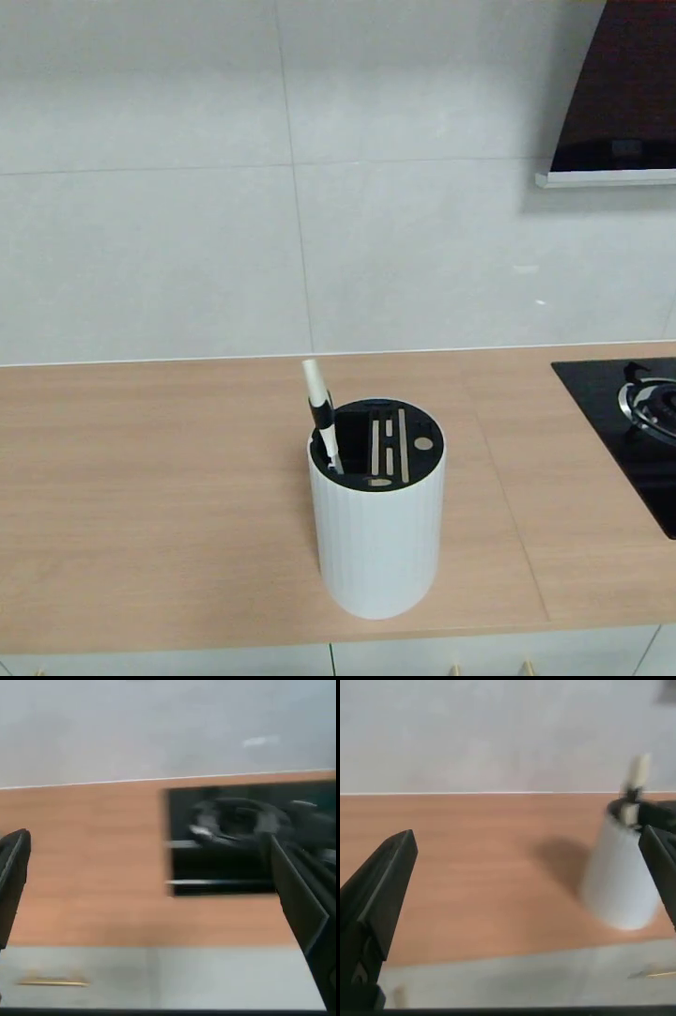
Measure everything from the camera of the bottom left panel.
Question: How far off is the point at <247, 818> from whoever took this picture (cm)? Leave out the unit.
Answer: 75.9

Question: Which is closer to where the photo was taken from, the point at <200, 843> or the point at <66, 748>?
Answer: point at <200, 843>

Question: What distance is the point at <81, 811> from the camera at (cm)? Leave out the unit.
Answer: 79.0

